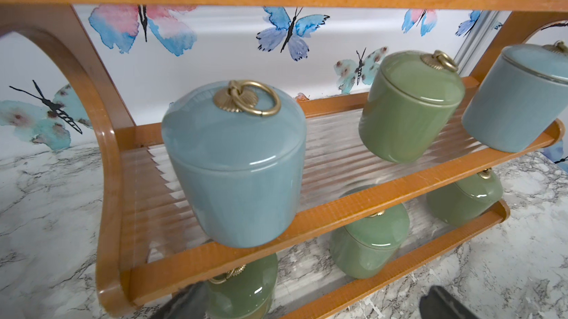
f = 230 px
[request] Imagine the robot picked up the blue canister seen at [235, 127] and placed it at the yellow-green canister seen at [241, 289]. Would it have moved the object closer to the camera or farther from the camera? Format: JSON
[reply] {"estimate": "farther"}
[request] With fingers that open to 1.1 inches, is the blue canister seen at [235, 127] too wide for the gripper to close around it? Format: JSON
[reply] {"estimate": true}
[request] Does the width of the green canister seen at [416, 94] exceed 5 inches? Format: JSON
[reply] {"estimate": false}
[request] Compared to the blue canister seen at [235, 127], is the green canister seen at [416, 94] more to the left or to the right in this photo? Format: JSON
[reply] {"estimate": "right"}
